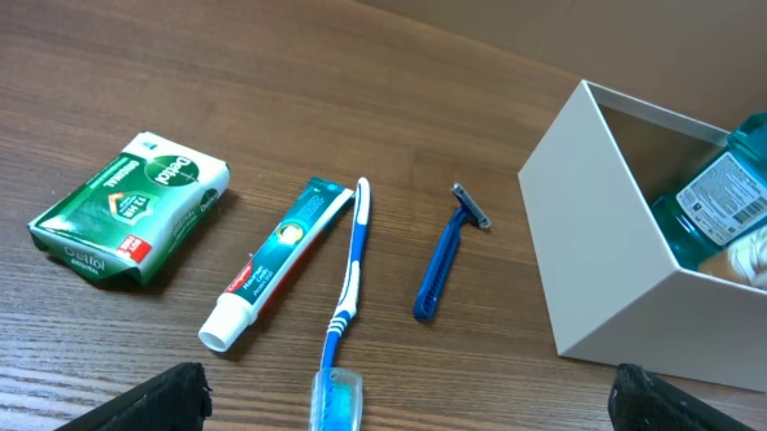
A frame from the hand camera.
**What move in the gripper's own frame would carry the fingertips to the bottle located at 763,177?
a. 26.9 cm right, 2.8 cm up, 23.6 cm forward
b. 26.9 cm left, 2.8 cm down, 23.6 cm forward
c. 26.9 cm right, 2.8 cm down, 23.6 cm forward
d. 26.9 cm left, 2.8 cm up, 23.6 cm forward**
c

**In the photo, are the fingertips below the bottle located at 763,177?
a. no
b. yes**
b

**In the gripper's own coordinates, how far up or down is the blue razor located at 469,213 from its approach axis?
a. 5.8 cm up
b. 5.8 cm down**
b

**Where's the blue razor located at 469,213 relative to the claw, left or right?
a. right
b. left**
a

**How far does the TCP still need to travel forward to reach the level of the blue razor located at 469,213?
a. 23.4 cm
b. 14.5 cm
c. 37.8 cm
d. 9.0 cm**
a

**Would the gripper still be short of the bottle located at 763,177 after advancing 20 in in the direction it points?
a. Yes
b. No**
b

